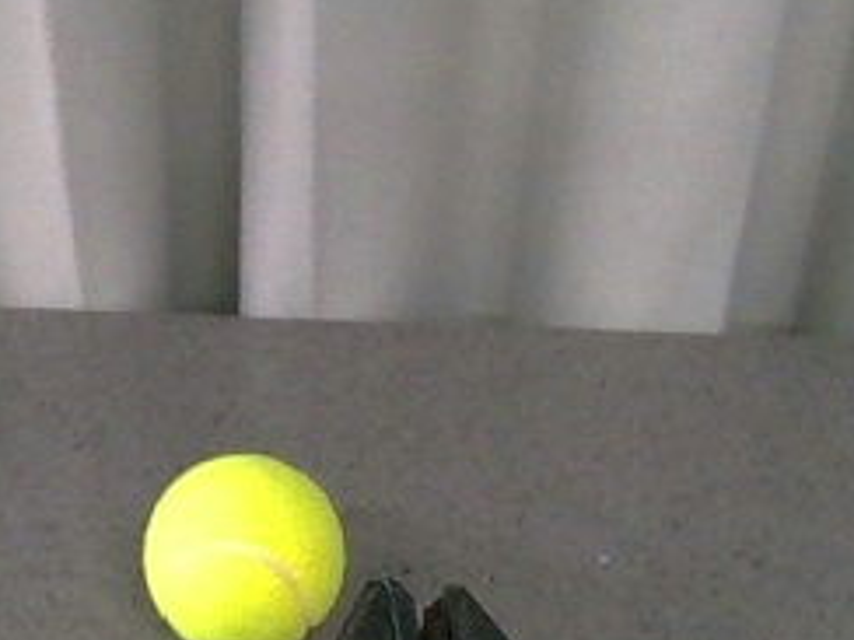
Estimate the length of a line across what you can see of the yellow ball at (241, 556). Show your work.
Actual size: about 6.6 cm
Edge pixels: (145, 556), (344, 556)
Size in the image = 344 - 145 = 199 px
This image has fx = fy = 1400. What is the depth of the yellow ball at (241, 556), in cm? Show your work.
Depth = focal length * actual size / size in the image = 1400 * 6.6 / 199 = 46.4 cm
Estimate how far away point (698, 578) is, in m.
0.518
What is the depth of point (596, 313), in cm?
68.3
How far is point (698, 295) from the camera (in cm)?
66.9
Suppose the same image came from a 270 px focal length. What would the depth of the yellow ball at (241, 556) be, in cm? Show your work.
Depth = focal length * actual size / size in the image = 270 * 6.6 / 199 = 9.0 cm
